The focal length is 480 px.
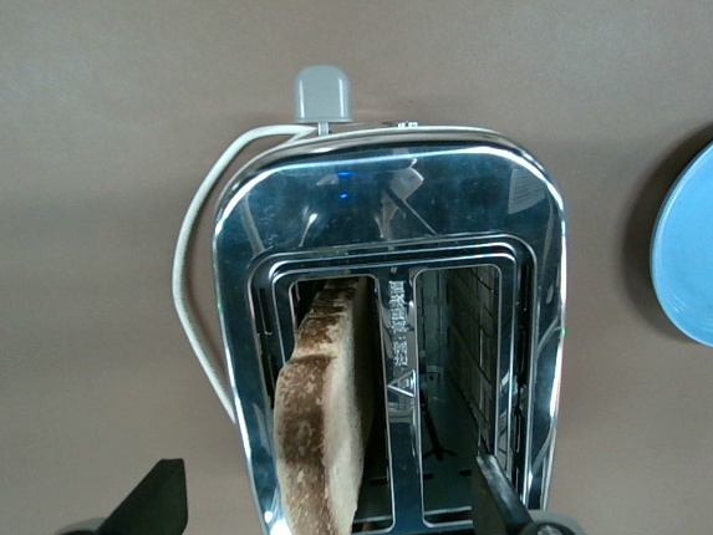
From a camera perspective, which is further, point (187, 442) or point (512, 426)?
point (187, 442)

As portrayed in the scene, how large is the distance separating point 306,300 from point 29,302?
29.6 cm

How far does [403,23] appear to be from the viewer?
1.114 feet

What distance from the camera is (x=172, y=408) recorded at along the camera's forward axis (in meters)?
0.42

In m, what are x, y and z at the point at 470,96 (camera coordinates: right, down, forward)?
(0.084, -0.125, 0.355)

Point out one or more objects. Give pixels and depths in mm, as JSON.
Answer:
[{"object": "blue plate", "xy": [708, 259], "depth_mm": 391}, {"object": "toaster", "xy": [372, 193], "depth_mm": 188}, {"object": "browned toast slice", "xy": [326, 414], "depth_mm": 175}]

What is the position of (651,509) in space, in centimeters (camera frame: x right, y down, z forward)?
(30.5, 25.0, 48.1)

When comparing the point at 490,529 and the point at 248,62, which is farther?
the point at 248,62

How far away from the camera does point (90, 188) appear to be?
1.188 ft

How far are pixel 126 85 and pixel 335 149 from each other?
0.772 feet

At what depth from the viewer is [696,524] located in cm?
49.0

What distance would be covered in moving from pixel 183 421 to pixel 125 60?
0.962 feet

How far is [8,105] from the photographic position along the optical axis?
0.34m

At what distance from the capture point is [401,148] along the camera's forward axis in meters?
0.18

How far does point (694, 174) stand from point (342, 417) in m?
0.34

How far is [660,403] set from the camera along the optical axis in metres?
0.44

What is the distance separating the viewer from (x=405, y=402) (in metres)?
0.22

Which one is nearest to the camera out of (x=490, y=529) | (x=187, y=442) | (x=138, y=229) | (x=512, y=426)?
(x=490, y=529)
